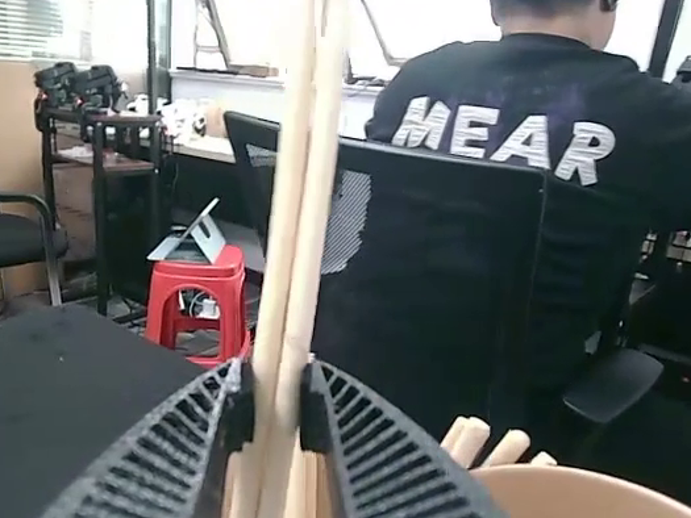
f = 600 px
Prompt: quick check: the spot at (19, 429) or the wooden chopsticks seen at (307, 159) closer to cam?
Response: the wooden chopsticks seen at (307, 159)

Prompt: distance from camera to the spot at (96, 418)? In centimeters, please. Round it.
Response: 51 centimeters

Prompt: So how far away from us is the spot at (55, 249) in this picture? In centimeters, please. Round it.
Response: 187 centimeters

